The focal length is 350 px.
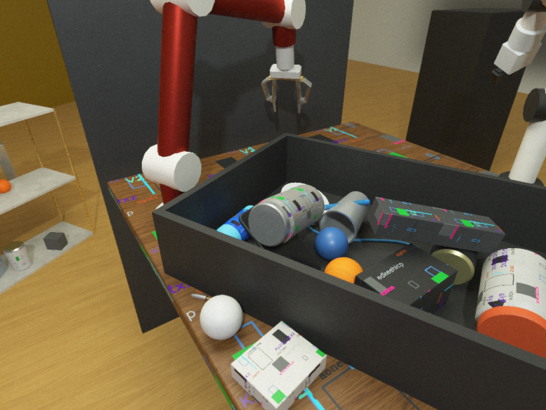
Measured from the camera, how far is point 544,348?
40.4 cm

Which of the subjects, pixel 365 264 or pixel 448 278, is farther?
pixel 365 264

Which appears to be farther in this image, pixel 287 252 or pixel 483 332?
pixel 287 252

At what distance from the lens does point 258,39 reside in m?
0.998

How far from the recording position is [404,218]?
0.486m

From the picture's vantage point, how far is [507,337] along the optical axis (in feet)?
1.386

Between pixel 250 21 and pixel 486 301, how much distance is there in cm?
87.5

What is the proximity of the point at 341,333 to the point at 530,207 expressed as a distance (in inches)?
16.93

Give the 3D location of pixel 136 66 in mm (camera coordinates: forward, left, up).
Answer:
(851, 330, 335)

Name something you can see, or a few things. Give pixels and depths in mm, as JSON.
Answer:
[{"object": "jar", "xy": [517, 301], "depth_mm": 416}, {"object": "box", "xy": [433, 226], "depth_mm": 494}, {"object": "cup", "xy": [348, 210], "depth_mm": 612}]

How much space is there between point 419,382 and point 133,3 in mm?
900

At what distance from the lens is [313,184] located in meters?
0.821

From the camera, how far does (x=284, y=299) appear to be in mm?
451

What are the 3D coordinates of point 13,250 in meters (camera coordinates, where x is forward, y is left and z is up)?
(1.437, 1.058, -0.184)

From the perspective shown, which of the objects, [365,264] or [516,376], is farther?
[365,264]

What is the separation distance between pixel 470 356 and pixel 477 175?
388 mm

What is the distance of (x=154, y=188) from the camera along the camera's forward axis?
0.833 meters

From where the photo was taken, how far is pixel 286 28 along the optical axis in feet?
2.583
